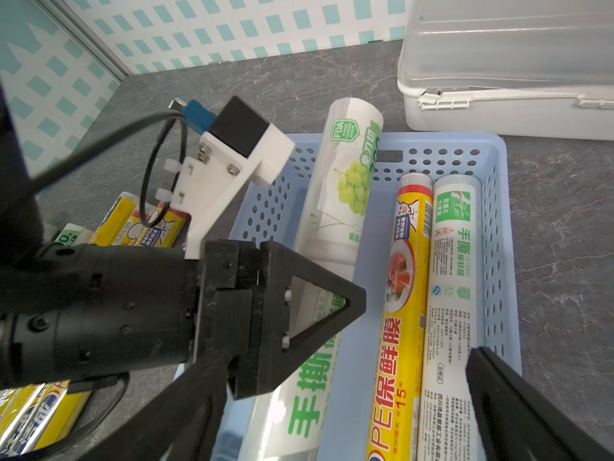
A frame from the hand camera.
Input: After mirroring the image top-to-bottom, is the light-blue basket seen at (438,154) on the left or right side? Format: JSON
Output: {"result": "right"}
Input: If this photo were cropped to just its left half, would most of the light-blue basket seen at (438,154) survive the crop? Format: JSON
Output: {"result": "no"}
